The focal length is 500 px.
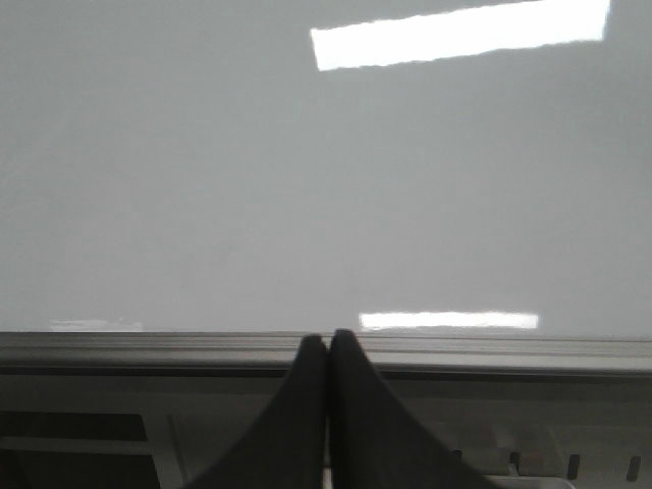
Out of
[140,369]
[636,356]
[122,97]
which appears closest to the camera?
[636,356]

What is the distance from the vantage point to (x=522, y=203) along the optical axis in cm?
28.9

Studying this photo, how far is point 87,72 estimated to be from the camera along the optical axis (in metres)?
0.350

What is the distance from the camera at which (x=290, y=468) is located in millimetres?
65

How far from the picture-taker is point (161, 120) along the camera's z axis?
33.5 cm

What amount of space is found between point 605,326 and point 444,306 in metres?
0.085

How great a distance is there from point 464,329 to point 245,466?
0.777 ft

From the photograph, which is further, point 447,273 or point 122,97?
point 122,97

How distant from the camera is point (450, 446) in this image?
1.193 feet

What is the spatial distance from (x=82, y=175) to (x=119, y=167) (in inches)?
1.07

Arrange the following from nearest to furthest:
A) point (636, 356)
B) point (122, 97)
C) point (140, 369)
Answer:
1. point (636, 356)
2. point (140, 369)
3. point (122, 97)

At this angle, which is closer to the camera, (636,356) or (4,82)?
(636,356)

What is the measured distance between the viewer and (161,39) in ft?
1.127

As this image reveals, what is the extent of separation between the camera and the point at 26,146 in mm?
349

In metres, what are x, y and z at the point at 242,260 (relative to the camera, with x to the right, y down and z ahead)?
(-0.054, 0.017, 0.311)

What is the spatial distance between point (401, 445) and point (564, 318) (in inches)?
9.44

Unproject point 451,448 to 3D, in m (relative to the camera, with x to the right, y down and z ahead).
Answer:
(0.088, 0.156, 0.365)

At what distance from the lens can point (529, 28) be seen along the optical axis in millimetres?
300

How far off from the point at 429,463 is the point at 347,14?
307mm

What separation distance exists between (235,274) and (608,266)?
215 mm

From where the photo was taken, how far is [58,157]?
1.126 feet

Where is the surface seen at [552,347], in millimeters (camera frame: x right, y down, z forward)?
(123, 63, 277)

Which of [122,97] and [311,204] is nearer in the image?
[311,204]
